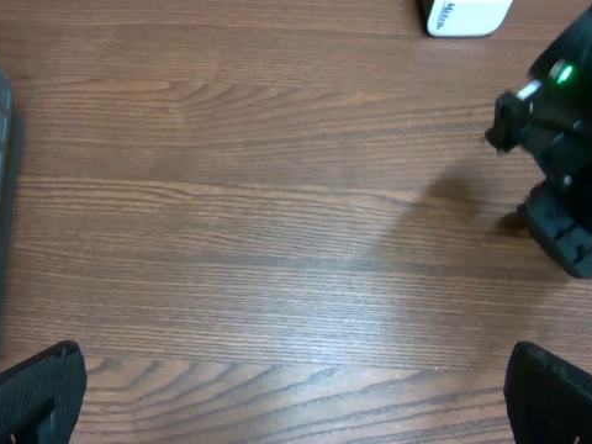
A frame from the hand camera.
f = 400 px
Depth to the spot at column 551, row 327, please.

13.6 in

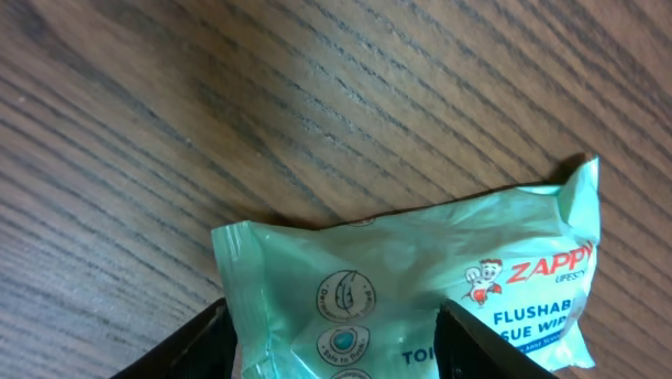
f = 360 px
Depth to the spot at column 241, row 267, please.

3.8 in

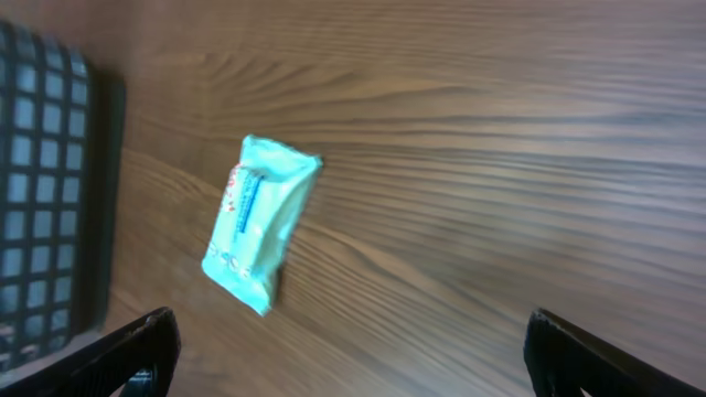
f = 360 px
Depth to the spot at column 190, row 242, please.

14.2 in

